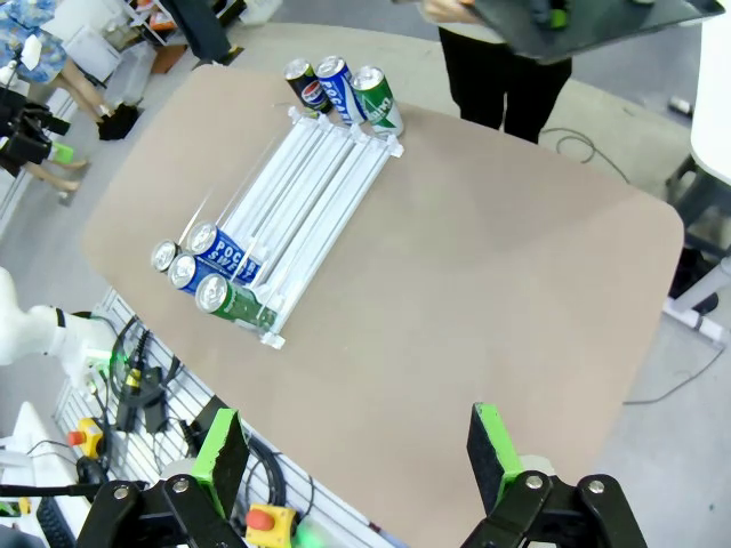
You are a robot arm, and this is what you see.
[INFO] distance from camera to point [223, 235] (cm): 56.7
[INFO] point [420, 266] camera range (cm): 58.9
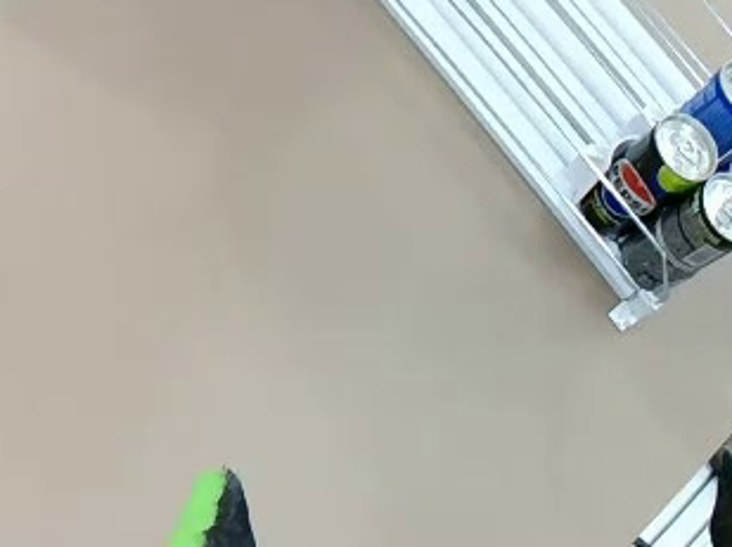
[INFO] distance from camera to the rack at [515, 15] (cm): 71.0
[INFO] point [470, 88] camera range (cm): 66.7
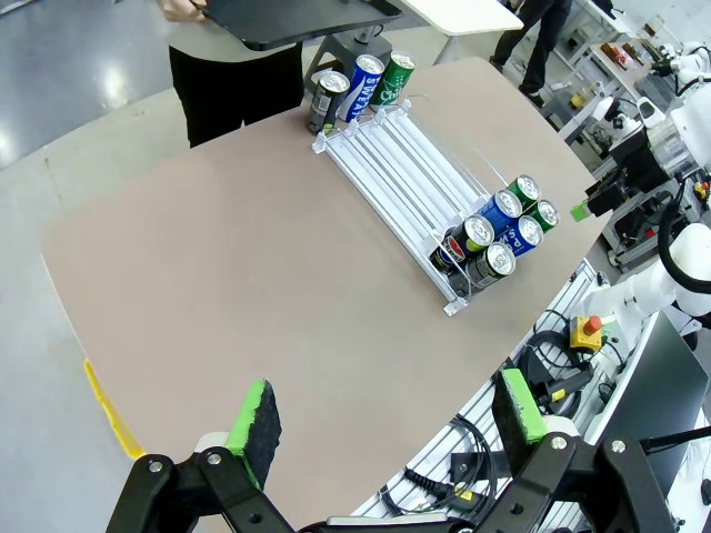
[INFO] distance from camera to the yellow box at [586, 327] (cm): 84.5
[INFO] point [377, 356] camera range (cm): 58.2
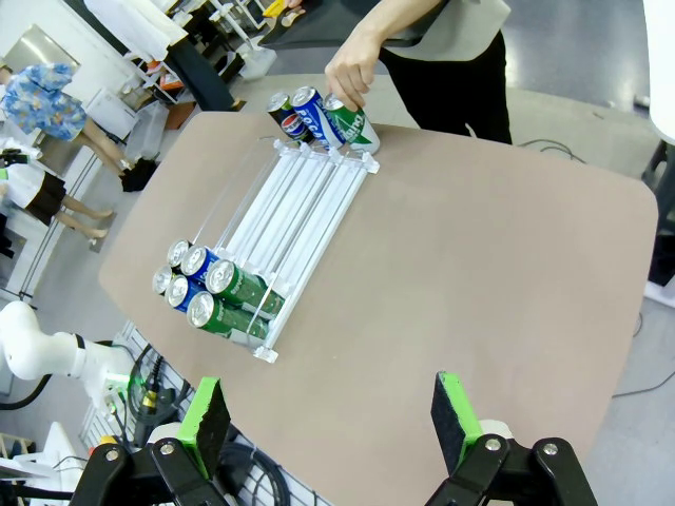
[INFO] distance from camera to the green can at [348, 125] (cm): 60.0
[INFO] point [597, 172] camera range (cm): 47.0
